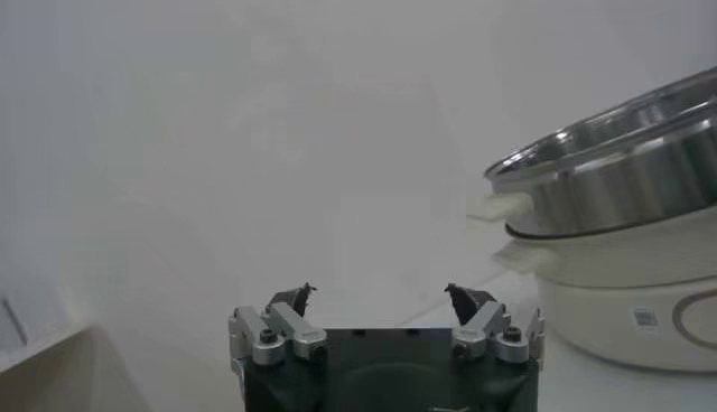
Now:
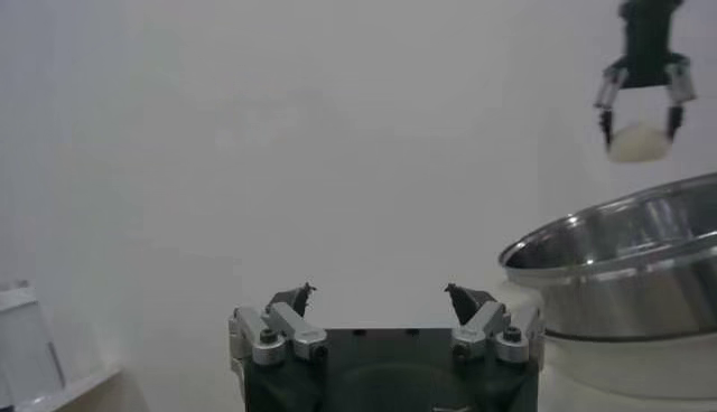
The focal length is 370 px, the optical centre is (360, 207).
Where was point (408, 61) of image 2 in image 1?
out of view
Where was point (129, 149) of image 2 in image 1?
[74, 84]
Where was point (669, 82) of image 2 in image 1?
out of view
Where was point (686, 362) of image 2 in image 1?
[674, 243]
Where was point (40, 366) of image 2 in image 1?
out of view
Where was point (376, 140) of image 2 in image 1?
[349, 69]
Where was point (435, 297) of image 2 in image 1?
[415, 233]
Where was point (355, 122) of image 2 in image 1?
[325, 49]
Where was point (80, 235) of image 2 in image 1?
[26, 183]
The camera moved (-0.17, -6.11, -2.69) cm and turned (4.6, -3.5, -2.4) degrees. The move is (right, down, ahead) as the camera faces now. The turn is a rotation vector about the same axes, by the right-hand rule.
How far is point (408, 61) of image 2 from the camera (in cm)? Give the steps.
Same point in image 1: out of view, so can't triangulate
Depth by eye ≈ 65.3 cm
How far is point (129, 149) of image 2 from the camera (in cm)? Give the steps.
Same point in image 1: (74, 84)
Lens distortion: small
With the camera's turn undone = (74, 84) rotated by (-4.6, 3.5, 2.4) degrees = (119, 110)
Parallax in y = 110 − 149 = -39 px
Pixels from centre = 110 − 207 = -97 px
Depth = (focal length × move down − pixels from centre × move ahead) ÷ parallax = (370 × (-6.11) − (-97) × (-2.69)) ÷ (-39) = (-2260.7 − 260.93) ÷ (-39) = -2521.63 ÷ (-39) = 64.7 cm
